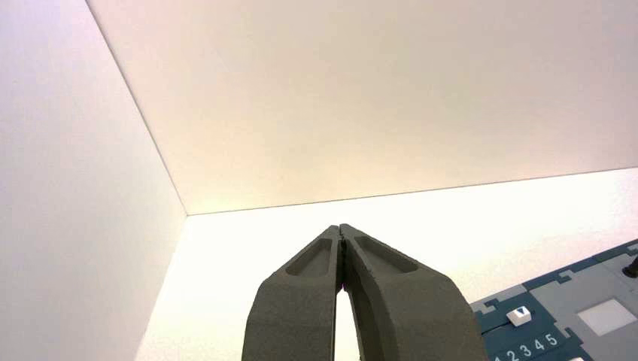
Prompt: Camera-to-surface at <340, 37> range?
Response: 44 cm

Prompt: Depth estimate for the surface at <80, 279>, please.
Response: 36 cm

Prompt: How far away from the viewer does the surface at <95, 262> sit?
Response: 38 cm

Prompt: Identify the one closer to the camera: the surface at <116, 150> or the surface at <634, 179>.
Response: The surface at <116, 150>

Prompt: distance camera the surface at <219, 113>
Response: 50 cm

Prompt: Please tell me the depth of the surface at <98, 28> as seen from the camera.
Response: 42 cm

